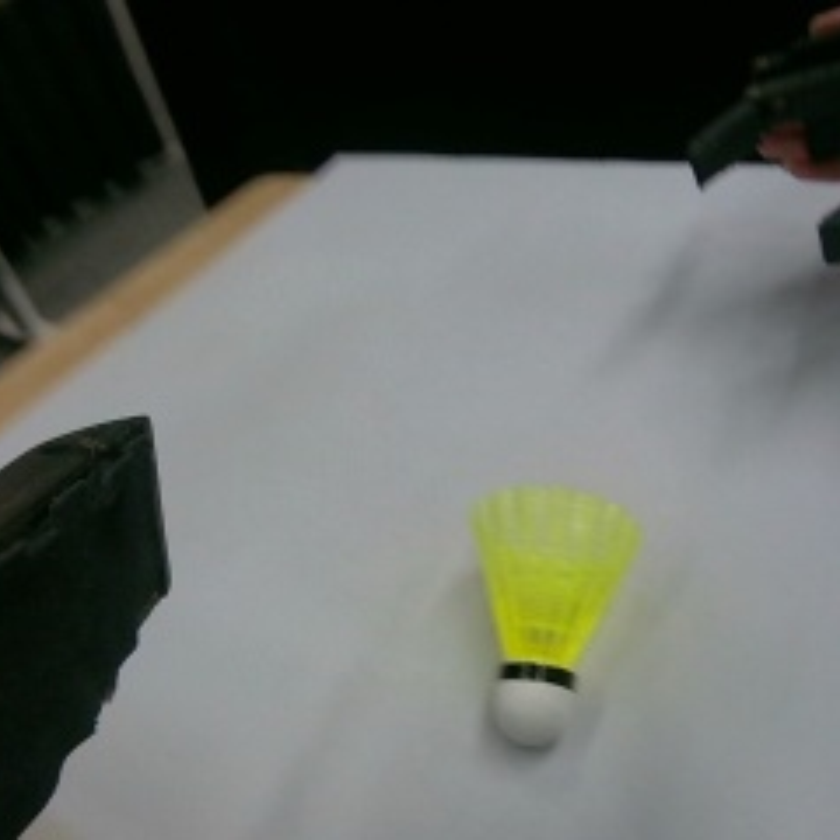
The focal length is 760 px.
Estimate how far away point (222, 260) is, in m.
0.577
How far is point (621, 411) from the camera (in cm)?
38.3
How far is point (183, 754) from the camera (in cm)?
27.6
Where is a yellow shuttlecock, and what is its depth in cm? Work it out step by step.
Position in the image: (554, 533)
Opposite edges: (556, 488), (556, 736)
Size in the image = 736 - 488 = 248 px
True size ~ 8.3 cm
Distance = focal length * true size / size in the image = 760 * 8.3 / 248 = 25.4 cm
